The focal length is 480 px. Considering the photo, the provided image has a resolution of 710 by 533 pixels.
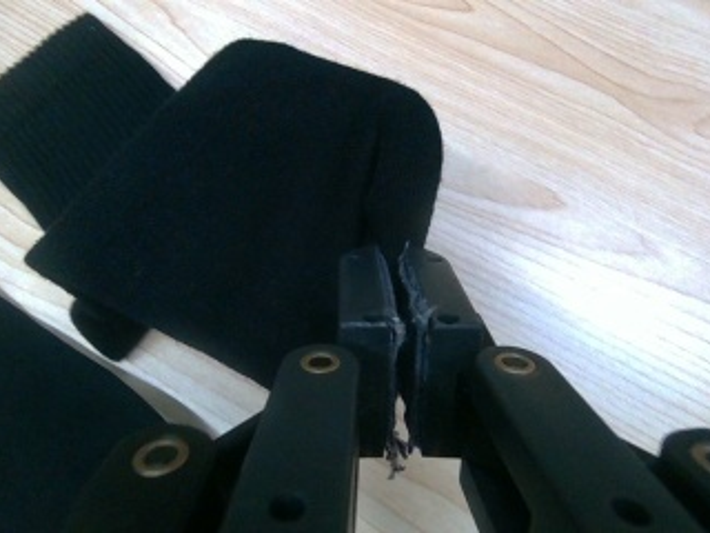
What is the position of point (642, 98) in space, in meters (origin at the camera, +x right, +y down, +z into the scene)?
(0.113, -0.066, 0.191)

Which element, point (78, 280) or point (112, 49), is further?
point (112, 49)

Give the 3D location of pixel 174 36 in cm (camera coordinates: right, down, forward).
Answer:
(-7.7, -9.7, 20.1)

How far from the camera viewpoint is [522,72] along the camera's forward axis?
195mm

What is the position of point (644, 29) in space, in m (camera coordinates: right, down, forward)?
(0.118, -0.097, 0.199)

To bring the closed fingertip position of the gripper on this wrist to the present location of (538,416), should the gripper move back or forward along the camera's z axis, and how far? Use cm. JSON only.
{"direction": "back", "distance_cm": 5.1}

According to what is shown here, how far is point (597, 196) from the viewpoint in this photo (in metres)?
0.181

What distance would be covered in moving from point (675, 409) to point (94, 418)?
0.638 ft

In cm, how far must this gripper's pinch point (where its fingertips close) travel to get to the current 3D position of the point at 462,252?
7.3

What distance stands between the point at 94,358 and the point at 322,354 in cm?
12.8

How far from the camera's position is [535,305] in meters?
0.171

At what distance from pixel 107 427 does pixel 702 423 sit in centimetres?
19.7

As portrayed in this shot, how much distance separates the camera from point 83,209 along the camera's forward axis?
0.176 m

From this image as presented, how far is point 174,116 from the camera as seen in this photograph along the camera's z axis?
0.184 metres

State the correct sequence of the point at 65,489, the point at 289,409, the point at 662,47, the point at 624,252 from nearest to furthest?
the point at 289,409, the point at 65,489, the point at 624,252, the point at 662,47

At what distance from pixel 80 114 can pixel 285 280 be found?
0.110m

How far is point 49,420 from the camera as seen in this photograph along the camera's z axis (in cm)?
16.0

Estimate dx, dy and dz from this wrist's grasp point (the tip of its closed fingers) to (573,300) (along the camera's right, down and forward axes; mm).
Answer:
(71, 6, 59)

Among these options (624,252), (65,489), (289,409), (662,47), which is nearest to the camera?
(289,409)

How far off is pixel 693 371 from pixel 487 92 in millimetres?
125

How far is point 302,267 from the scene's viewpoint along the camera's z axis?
16.9 centimetres

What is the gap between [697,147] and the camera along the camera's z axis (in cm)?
18.6

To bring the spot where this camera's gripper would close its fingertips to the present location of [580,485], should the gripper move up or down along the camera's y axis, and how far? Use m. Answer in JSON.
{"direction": "down", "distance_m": 0.016}

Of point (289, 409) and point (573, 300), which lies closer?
point (289, 409)

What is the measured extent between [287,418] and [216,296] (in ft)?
0.381

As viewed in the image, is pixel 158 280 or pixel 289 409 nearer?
pixel 289 409

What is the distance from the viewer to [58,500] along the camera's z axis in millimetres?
153
